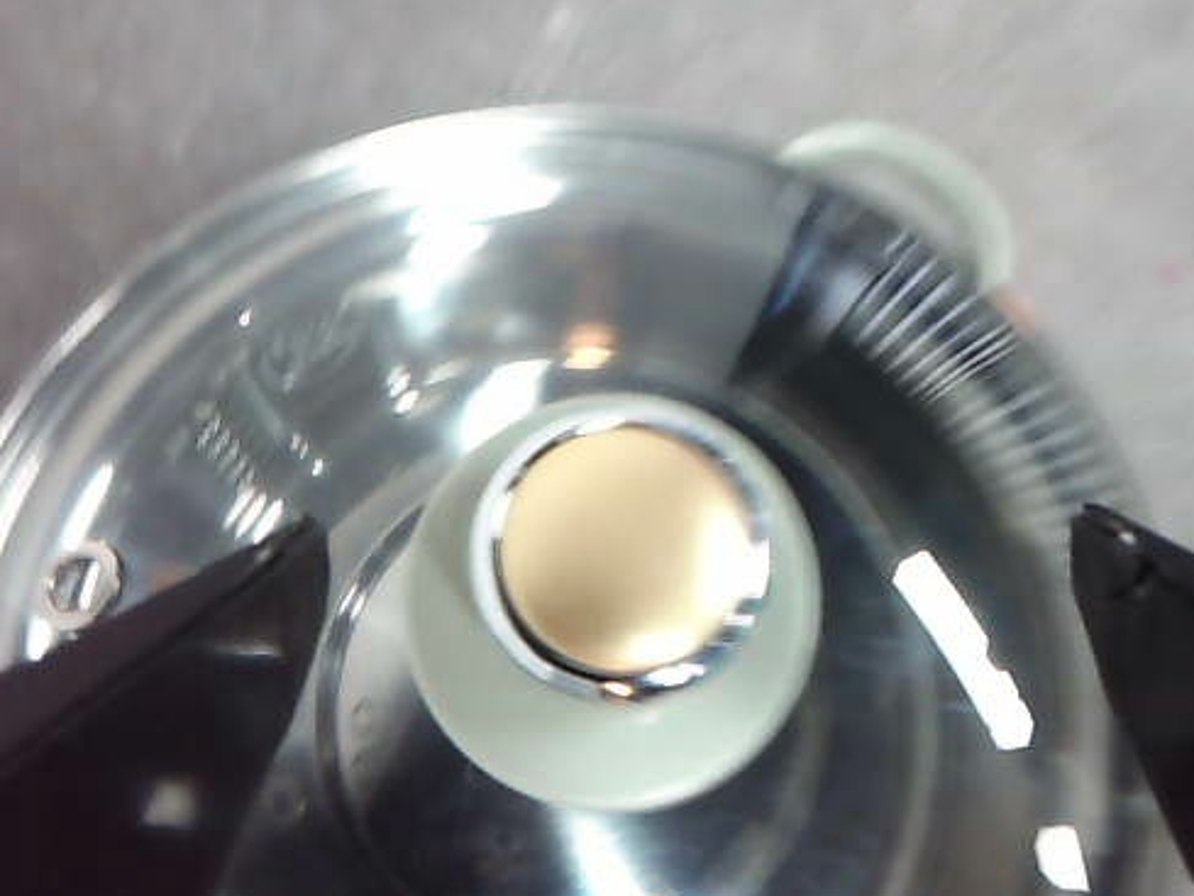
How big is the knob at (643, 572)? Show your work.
Real span ≈ 6.8 cm
Edges: (464, 752), (763, 453)
Apparent span = √((763 − 464)² + (752 − 453)²) = 423 px
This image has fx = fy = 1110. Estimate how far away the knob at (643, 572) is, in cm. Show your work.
Depth = focal length × real span / apparent span = 1110 × 6.8 / 423 = 17.8 cm
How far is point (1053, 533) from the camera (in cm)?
25.4
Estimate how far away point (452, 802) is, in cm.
30.4
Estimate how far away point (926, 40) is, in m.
0.485
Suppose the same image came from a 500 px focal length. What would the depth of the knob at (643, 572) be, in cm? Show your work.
Depth = focal length × real span / apparent span = 500 × 6.8 / 423 = 8.0 cm
